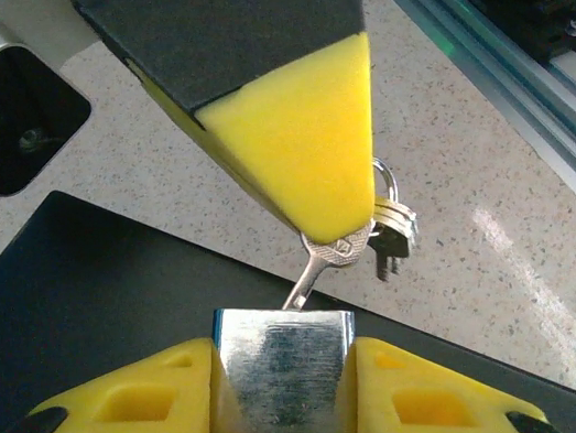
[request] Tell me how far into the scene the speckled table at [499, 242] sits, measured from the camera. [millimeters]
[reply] I'd estimate 287 millimeters.
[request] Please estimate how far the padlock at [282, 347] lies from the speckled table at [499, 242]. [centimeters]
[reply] That's roughly 24.7 centimeters.
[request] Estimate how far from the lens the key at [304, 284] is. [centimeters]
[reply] Depth: 9.5 centimeters.
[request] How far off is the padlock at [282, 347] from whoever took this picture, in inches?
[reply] That's 3.3 inches.
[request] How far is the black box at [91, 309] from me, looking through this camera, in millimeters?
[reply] 120 millimeters or so.
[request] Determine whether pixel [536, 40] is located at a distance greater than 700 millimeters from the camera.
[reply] no
